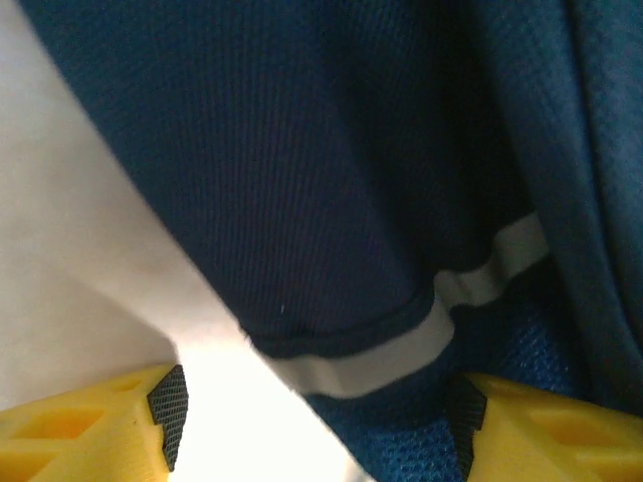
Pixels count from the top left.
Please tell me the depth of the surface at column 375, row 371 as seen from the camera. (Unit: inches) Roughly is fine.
Approximately 3 in

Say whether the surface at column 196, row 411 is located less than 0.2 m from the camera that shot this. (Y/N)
Y

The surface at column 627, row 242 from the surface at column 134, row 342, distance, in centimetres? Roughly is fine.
Approximately 10 cm

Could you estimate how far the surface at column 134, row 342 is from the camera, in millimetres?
Approximately 88 mm

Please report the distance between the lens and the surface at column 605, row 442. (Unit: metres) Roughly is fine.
Approximately 0.06 m

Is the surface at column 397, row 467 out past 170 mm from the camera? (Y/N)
N

